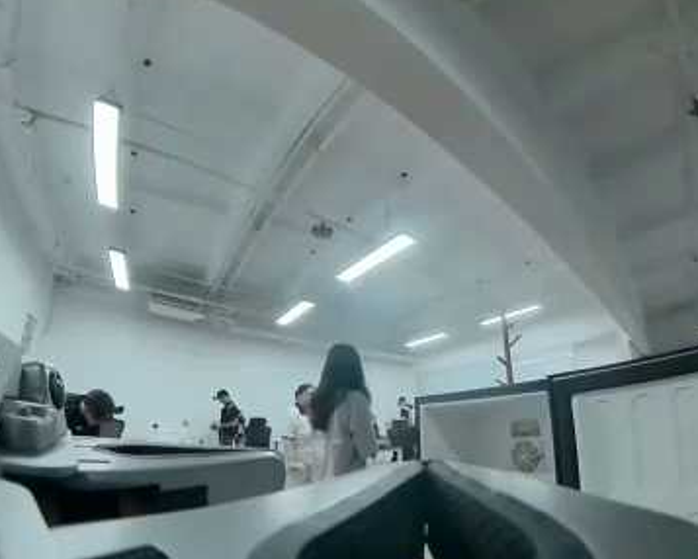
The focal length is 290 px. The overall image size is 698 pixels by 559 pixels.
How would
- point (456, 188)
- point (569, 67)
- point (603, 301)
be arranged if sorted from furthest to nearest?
1. point (456, 188)
2. point (603, 301)
3. point (569, 67)

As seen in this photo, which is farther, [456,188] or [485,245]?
[485,245]

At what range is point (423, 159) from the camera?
9.588 feet

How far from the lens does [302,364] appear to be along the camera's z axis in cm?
613.5

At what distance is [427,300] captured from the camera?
227.67 inches

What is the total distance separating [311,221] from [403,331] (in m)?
3.349

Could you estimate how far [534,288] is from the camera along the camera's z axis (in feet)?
15.714

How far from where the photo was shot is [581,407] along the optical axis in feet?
1.024

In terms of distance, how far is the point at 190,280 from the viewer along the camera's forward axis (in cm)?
510.3

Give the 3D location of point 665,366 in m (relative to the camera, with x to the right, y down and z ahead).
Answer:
(0.407, 0.105, 0.232)

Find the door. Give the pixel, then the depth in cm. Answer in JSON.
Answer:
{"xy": [695, 421], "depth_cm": 17.6}

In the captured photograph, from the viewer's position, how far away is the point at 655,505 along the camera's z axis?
6.93 inches

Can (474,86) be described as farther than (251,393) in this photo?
No

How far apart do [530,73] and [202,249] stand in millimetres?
4488

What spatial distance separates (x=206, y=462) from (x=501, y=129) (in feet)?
4.054

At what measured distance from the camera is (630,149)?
210.6 cm

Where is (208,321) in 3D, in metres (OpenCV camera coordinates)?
(-2.660, 0.729, 5.520)

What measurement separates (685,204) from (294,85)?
4719 millimetres
